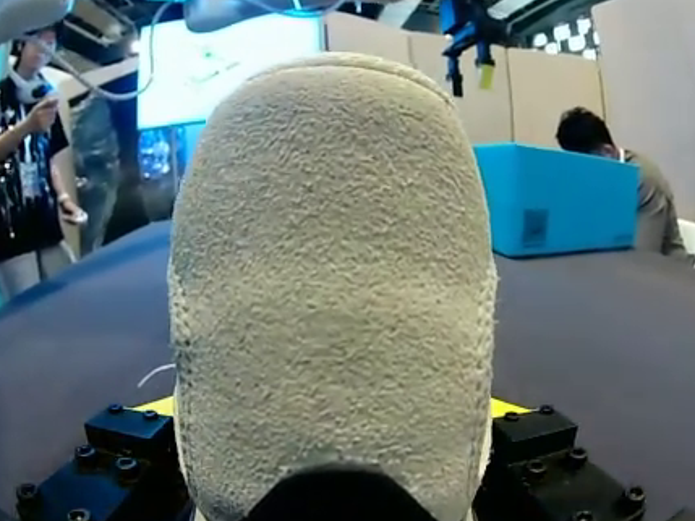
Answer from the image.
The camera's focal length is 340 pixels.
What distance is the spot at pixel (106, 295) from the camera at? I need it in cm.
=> approx. 29.7 centimeters
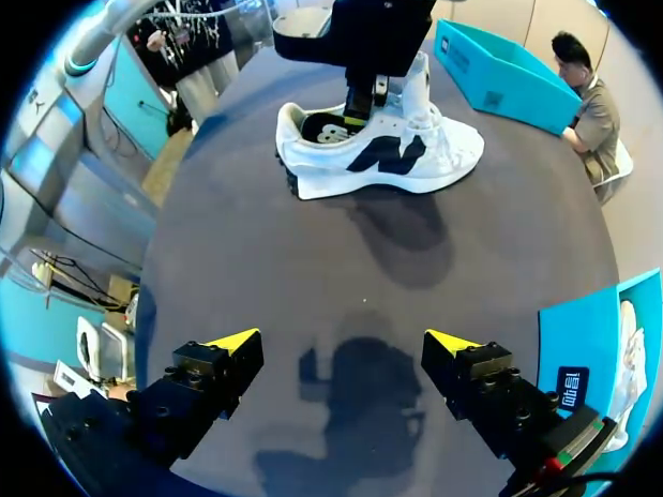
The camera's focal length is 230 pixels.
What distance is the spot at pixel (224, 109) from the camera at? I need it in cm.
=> approx. 45.2 centimeters
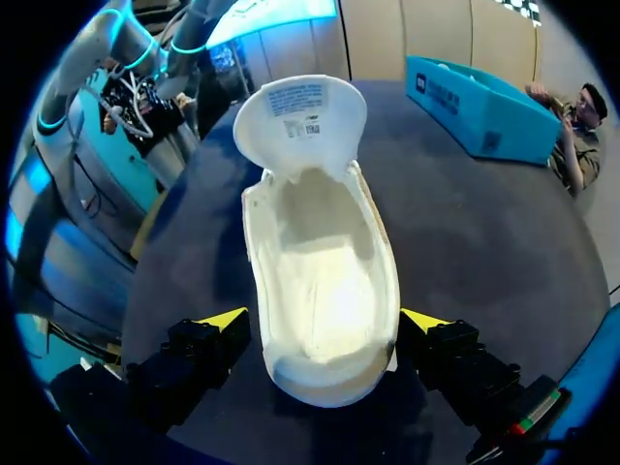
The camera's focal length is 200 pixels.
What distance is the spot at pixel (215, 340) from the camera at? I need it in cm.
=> approx. 6.7 centimeters
